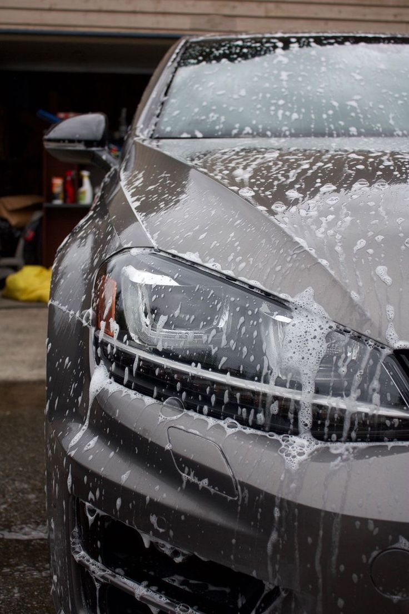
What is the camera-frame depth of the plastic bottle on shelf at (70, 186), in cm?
682.8
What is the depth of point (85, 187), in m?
6.742
